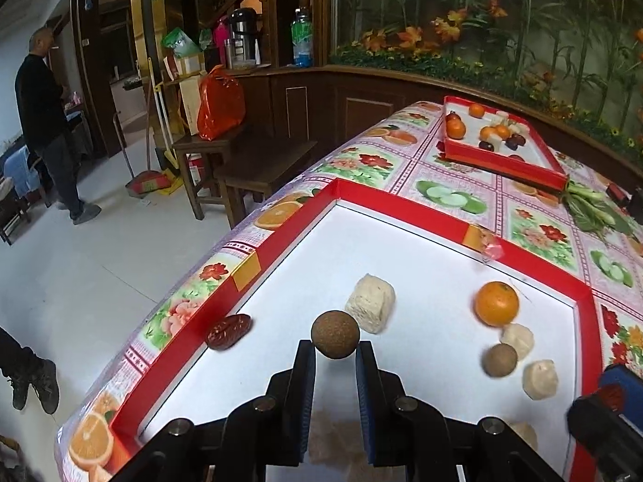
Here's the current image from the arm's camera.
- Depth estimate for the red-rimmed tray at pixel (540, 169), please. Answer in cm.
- 31.1 cm.
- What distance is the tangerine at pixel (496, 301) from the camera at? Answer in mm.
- 169 mm.
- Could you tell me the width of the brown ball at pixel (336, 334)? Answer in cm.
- 2.1 cm.
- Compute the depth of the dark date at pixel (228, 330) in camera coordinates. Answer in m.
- 0.162 m.
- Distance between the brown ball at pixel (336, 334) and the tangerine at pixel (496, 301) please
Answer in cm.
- 11.9 cm.
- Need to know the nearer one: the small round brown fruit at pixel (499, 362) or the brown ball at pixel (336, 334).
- The brown ball.
